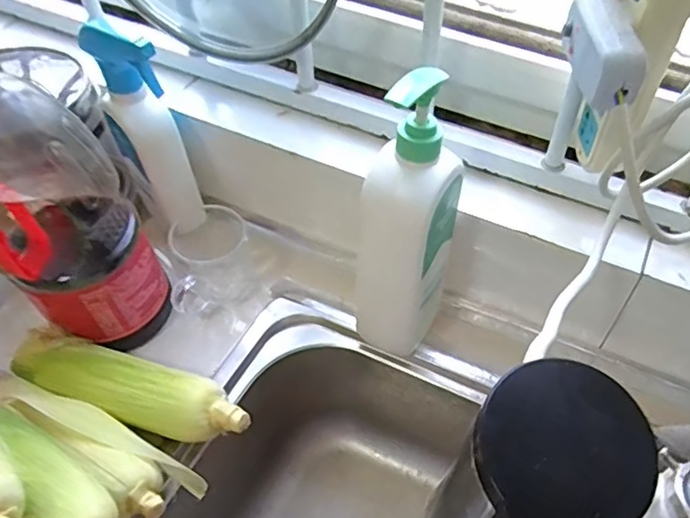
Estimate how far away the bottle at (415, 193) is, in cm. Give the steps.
Edges: (432, 67), (382, 351)
Real size ≈ 24.2 cm
Size in the image = √((432 − 382)² + (351 − 67)²) = 288 px
Focal length ≈ 590 px
Depth = focal length × real size ÷ size in the image = 590 × 24.2 ÷ 288 = 49.6 cm
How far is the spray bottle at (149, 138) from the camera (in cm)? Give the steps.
Edges: (100, 16), (187, 233)
Real size ≈ 23.2 cm
Size in the image = √((187 − 100)² + (233 − 16)²) = 234 px
Depth = focal length × real size ÷ size in the image = 590 × 23.2 ÷ 234 = 58.5 cm
